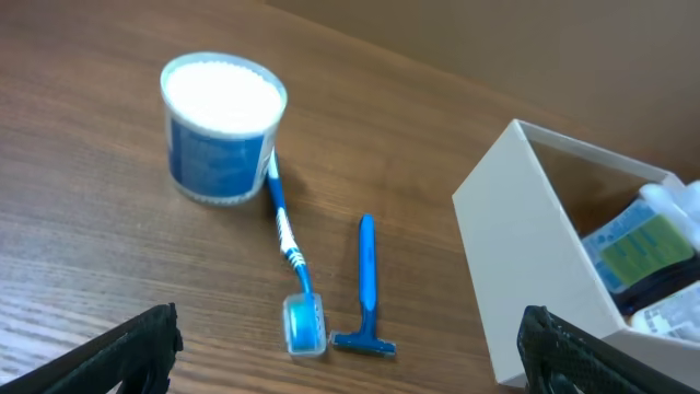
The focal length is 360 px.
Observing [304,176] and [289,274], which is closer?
[289,274]

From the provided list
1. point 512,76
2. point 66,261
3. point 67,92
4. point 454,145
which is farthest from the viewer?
point 512,76

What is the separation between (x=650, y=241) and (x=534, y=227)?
133mm

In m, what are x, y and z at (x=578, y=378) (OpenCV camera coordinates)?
(0.047, 0.037, 0.072)

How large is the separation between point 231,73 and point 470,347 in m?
0.26

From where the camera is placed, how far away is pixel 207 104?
0.22 meters

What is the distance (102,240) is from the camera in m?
0.22

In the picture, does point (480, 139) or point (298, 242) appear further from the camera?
point (480, 139)

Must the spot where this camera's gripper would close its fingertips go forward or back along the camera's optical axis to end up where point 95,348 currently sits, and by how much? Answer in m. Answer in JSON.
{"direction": "back", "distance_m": 0.027}

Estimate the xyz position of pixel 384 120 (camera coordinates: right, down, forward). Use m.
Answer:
(0.040, -0.093, 0.428)

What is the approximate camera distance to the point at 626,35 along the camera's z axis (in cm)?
53.8

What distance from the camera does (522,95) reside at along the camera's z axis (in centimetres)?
61.9

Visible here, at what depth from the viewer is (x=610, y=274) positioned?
32.4 centimetres

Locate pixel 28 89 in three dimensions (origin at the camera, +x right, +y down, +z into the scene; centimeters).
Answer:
(-26.0, -8.8, 28.3)

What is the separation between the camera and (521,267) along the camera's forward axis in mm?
249

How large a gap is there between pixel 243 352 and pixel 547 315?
177 mm

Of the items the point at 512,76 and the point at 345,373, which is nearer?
the point at 345,373

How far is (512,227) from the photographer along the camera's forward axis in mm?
268

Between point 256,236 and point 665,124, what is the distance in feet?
2.52

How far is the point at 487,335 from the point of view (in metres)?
0.27

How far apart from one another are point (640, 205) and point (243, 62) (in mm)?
348

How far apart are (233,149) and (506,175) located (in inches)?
8.33

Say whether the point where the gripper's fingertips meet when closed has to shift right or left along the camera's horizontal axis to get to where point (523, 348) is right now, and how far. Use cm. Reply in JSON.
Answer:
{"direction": "right", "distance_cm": 4.7}

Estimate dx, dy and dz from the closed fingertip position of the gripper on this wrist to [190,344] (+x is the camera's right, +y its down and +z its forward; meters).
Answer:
(-0.091, 0.050, 0.106)

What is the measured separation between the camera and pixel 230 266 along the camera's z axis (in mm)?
240

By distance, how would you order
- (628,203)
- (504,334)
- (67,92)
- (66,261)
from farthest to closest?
(628,203)
(67,92)
(504,334)
(66,261)

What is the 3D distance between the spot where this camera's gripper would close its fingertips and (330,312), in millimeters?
154
